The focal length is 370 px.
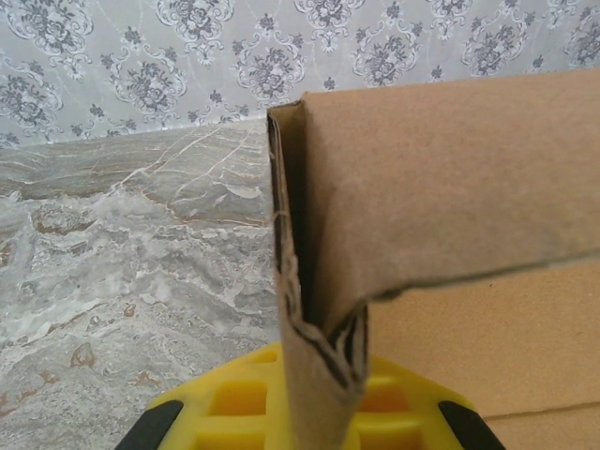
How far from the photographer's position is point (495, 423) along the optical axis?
0.168m

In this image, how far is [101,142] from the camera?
13.63 inches

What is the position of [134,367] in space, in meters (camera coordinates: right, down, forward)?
(-0.096, 0.080, 0.205)

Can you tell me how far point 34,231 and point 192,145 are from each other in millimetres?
143

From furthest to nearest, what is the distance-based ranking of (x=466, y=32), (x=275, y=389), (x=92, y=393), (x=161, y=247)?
(x=466, y=32), (x=161, y=247), (x=92, y=393), (x=275, y=389)

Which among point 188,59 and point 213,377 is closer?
point 213,377

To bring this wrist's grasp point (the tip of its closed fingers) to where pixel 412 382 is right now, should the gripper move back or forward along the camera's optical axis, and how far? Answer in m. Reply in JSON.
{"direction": "back", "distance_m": 0.024}

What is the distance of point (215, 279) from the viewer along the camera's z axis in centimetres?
24.2

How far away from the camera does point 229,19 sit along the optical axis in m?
0.316

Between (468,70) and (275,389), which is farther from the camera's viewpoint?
(468,70)

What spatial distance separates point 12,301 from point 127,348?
0.299 ft

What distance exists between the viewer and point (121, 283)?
242 mm

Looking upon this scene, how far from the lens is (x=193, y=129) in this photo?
35.6cm

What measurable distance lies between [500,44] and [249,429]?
43.9cm

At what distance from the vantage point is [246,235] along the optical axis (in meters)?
0.266

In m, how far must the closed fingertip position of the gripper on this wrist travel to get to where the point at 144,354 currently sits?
0.154

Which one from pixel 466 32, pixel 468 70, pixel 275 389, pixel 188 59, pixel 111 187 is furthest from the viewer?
pixel 468 70

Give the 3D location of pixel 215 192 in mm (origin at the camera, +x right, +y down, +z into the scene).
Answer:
(-72, -27, 296)

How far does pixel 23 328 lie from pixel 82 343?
0.136 ft

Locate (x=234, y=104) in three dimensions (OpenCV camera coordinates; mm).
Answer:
(-71, -124, 376)

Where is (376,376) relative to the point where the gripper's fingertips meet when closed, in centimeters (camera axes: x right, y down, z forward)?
(1.3, -0.6, -2.2)

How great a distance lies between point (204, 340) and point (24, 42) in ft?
0.966

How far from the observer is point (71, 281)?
244mm

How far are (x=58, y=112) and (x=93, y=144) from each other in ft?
0.167

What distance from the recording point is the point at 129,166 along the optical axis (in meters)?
0.322

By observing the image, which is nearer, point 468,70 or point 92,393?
point 92,393

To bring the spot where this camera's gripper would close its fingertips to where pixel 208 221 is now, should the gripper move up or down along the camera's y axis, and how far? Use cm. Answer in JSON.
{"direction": "up", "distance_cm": 3.8}
